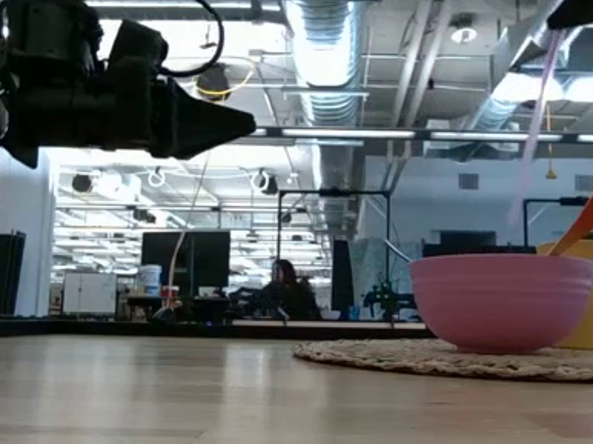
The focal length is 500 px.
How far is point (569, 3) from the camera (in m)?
0.460
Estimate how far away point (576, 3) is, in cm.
45.3
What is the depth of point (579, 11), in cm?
45.2
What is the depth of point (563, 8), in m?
0.467
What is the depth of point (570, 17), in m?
0.462
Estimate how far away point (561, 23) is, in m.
0.473
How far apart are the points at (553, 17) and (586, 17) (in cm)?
3.8
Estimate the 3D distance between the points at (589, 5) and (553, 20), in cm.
10.9
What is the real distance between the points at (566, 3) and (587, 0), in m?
0.100
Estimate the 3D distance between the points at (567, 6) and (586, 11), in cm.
2.2
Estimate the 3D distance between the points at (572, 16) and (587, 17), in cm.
1.8
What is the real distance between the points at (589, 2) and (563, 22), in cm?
10.3
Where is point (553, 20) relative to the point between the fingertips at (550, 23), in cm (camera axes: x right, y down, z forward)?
-0.1, 0.1, -0.9
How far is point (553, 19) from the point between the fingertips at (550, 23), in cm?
0.9
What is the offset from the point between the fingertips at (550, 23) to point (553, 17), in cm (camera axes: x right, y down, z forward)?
-0.1, -0.1, -1.0
